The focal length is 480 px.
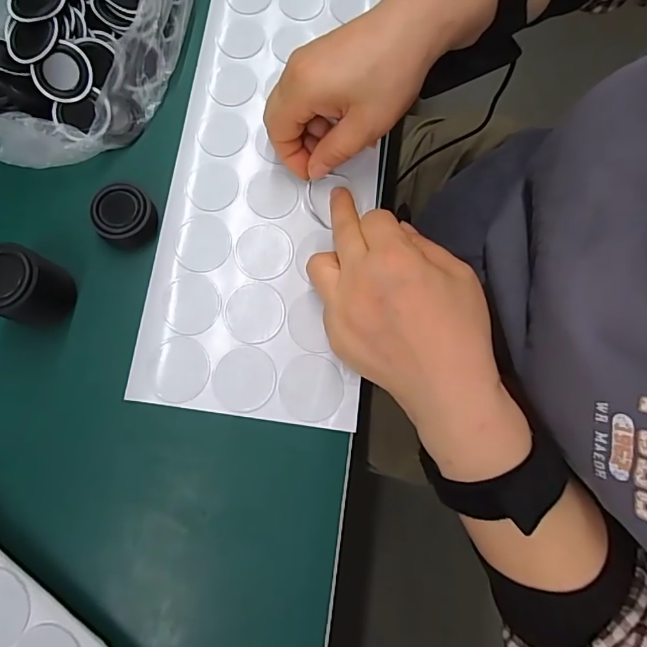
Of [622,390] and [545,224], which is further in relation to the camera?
[545,224]

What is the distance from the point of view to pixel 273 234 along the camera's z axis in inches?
12.41

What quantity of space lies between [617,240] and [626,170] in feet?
0.114

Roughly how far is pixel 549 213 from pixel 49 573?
341mm

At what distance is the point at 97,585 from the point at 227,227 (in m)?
0.219

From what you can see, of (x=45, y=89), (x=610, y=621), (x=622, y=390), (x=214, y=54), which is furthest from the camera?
(x=214, y=54)

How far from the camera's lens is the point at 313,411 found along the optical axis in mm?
304

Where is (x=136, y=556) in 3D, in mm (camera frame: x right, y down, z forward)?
(-108, 128, 286)

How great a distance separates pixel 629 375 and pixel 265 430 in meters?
0.188

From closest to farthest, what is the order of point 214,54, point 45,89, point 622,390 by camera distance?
1. point 622,390
2. point 45,89
3. point 214,54

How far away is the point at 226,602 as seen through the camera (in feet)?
0.949

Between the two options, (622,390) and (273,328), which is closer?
(622,390)

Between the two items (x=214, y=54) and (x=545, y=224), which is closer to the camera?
(x=545, y=224)

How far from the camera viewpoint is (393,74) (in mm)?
248

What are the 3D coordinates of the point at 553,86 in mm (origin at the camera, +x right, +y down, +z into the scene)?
(219, -231, 453)

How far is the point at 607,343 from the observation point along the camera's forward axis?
0.236 meters

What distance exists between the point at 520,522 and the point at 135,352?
0.745 ft

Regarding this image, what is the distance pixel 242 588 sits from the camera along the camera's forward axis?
0.291m

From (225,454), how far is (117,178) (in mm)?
194

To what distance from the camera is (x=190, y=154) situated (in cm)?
31.4

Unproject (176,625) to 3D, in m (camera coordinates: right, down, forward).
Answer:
(-0.082, 0.160, 0.283)

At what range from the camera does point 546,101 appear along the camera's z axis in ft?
1.520

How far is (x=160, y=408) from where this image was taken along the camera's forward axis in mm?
296
